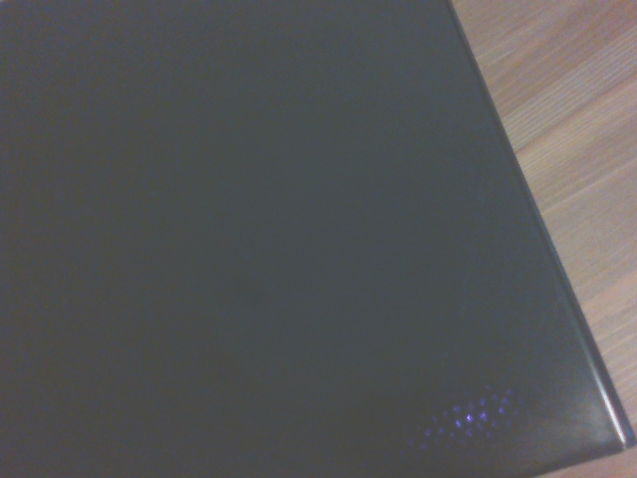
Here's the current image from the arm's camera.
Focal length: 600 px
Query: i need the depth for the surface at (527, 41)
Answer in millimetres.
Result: roughly 332 mm
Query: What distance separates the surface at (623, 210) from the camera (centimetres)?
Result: roughly 30.6 cm
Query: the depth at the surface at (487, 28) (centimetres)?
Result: roughly 33.5 cm
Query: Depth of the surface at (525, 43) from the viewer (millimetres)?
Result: roughly 332 mm
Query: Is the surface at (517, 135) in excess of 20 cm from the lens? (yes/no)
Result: yes
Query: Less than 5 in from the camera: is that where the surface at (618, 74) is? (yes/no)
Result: no
